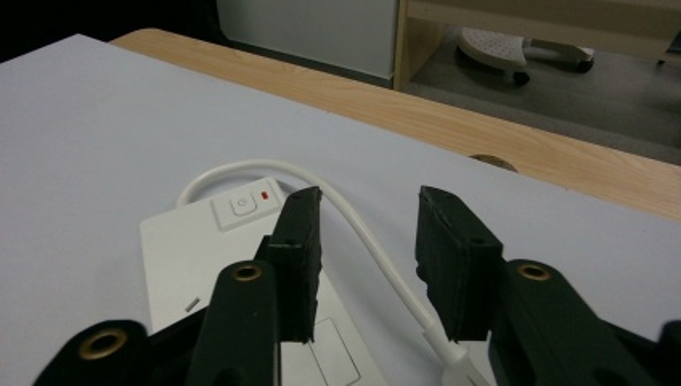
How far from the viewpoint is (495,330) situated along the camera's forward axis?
0.073 meters

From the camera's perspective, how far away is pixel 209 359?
1.98 inches

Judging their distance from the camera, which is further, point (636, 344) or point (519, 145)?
point (519, 145)

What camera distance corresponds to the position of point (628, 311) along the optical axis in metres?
0.186

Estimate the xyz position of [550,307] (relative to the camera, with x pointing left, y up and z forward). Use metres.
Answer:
(-0.036, -0.020, 0.059)

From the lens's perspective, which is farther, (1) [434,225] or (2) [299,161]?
(2) [299,161]

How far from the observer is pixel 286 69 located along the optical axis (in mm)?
430

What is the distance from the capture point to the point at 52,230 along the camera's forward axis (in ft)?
0.768

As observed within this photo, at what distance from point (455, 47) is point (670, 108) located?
0.935m

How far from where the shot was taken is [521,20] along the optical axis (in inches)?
44.90

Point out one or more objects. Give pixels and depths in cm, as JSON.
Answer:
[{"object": "square switch", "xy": [243, 203], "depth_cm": 21.1}]

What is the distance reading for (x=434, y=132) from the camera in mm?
335

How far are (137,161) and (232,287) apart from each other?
263 millimetres

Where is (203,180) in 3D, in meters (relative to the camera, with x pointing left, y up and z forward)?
(0.098, 0.008, 0.249)

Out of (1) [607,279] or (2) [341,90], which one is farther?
(2) [341,90]

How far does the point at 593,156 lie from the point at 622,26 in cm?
106.3

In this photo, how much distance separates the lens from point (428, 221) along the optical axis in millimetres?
93

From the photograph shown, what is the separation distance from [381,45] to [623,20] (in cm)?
76.7
